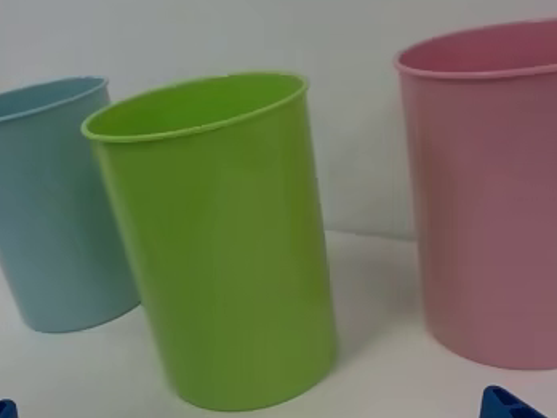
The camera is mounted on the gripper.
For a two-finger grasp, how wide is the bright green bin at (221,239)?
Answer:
Around 13.9 centimeters.
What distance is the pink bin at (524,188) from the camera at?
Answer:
Around 36.9 centimeters.
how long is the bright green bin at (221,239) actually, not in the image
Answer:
Around 26.2 centimeters.
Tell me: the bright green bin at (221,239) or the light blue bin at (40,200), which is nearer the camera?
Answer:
The bright green bin.
